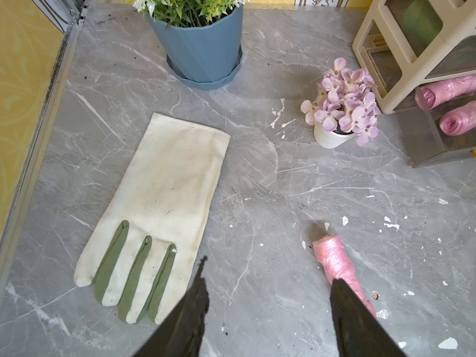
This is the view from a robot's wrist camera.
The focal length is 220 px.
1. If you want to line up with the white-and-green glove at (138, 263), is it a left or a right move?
left
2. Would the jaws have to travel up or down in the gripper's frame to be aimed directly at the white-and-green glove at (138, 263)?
down
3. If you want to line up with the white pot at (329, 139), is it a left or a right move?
right
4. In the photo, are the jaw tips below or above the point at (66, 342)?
above
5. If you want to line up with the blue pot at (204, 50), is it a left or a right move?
left
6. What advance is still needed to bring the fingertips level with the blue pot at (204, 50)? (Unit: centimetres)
26.3 cm
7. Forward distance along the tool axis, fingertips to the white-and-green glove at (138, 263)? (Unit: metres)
0.129 m
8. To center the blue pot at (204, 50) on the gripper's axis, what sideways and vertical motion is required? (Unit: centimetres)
8.4 cm left, 9.1 cm up
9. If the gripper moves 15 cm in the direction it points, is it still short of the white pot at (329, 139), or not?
yes
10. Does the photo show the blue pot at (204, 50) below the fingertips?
no
